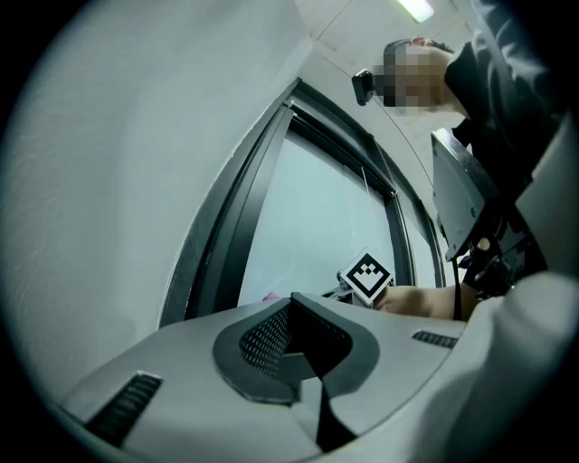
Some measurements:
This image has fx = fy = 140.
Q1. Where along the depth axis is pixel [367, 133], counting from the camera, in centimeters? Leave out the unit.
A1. 114.5

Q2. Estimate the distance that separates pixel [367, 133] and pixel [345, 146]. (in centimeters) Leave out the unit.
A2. 100.2

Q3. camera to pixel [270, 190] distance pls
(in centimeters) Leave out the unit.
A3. 38.5

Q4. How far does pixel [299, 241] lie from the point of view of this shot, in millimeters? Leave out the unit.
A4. 381

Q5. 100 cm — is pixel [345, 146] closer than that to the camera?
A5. Yes

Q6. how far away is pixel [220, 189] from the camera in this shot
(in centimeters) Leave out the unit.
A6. 21.2

